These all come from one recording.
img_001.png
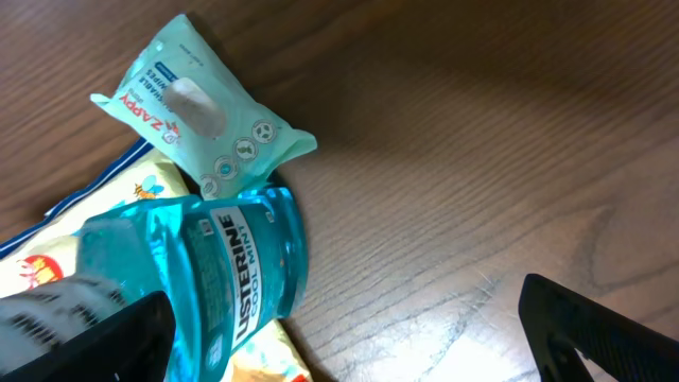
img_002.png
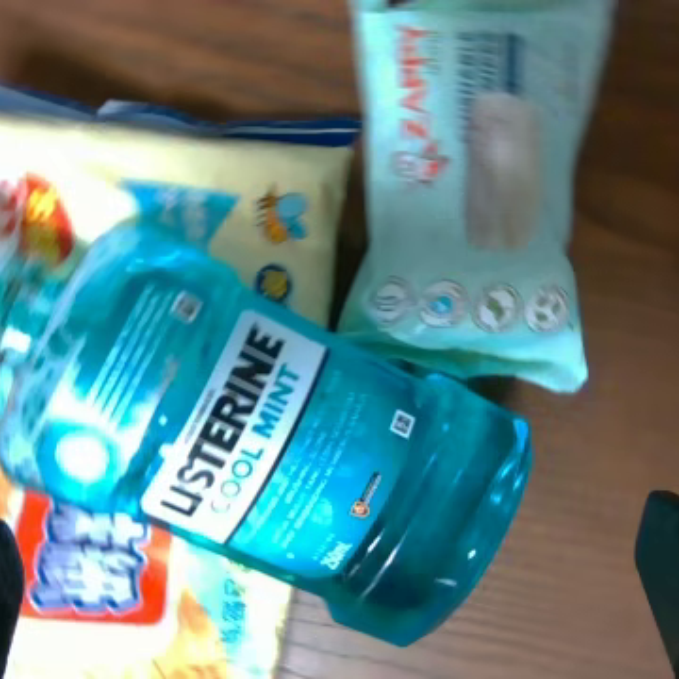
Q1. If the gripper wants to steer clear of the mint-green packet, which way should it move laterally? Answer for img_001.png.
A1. right

